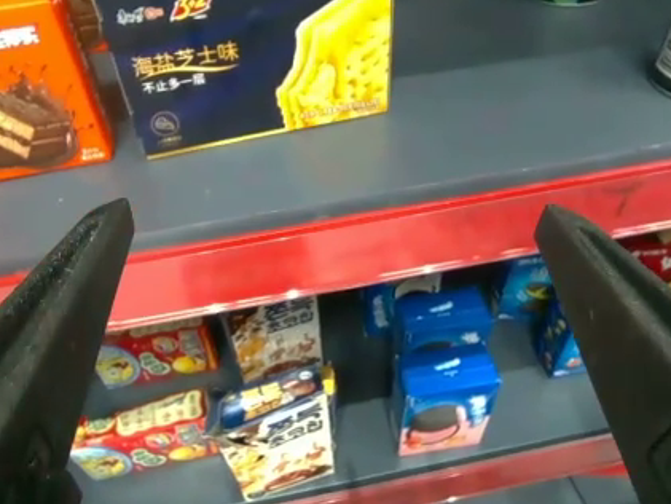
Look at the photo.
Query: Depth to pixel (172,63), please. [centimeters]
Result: 28.3 cm.
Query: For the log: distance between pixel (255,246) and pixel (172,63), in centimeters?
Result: 11.2 cm.
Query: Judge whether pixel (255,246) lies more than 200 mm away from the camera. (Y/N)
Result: Y.
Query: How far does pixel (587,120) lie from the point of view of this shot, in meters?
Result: 0.342 m.
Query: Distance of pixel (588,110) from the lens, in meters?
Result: 0.350 m.
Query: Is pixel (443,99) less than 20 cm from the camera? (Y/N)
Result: N.
